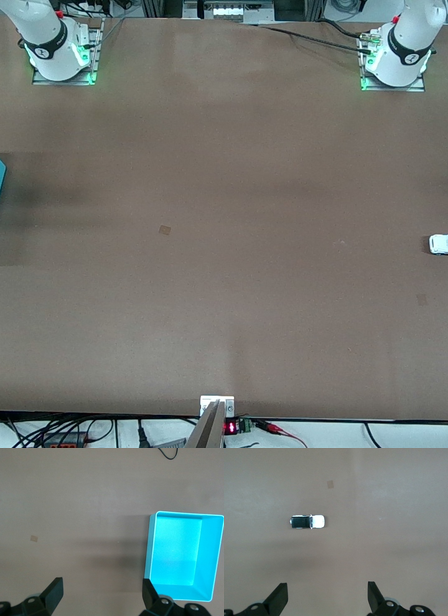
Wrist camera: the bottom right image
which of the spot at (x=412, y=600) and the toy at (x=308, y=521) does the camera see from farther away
spot at (x=412, y=600)
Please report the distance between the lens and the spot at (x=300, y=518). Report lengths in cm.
51.9
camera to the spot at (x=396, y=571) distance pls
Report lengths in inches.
23.3
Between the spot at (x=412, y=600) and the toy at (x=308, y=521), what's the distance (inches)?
22.9
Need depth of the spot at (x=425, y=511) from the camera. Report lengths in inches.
21.6
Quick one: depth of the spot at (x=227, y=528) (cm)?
56.7
